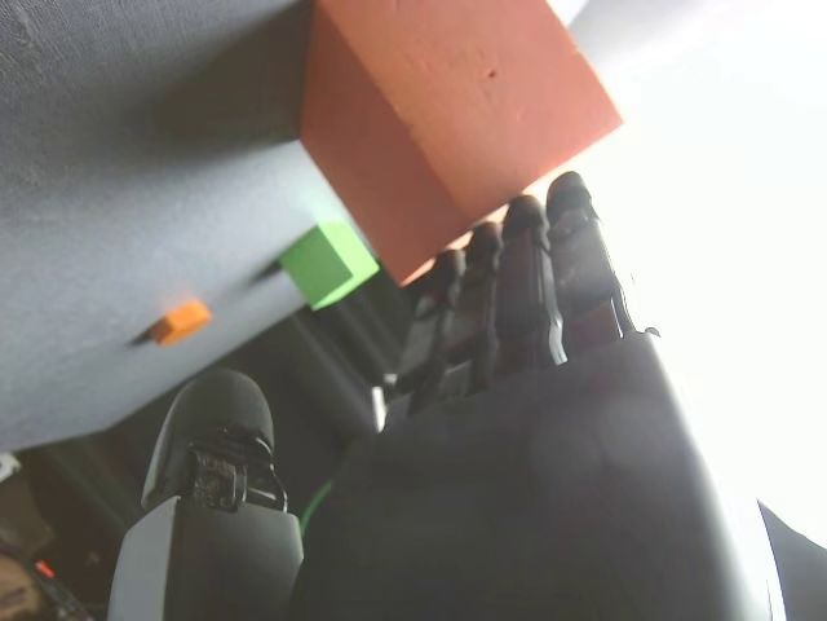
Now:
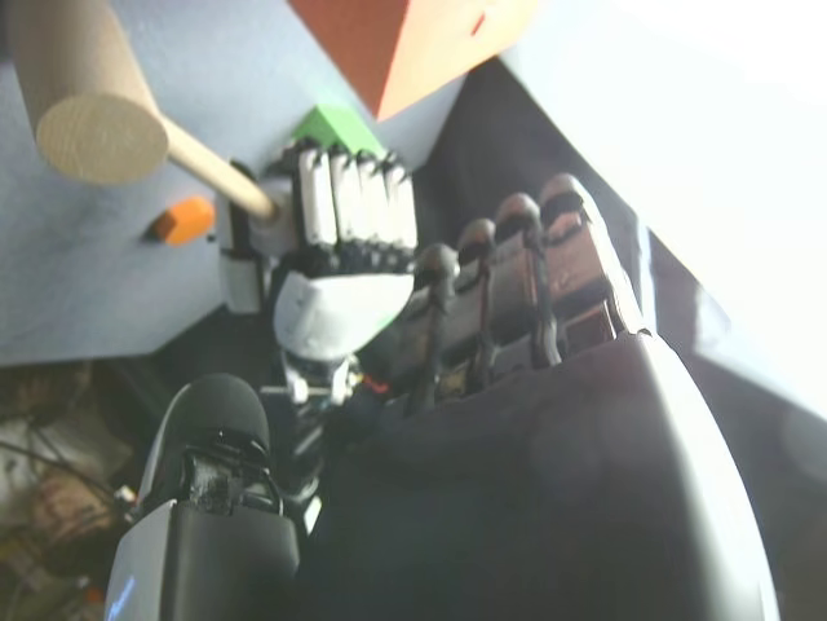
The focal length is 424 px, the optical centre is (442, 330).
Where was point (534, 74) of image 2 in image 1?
hidden
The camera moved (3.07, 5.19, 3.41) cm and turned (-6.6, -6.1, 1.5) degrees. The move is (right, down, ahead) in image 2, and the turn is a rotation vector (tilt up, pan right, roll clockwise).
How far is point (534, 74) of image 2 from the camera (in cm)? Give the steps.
Match in image 1: hidden, so can't triangulate
Estimated depth ≈ 60.7 cm
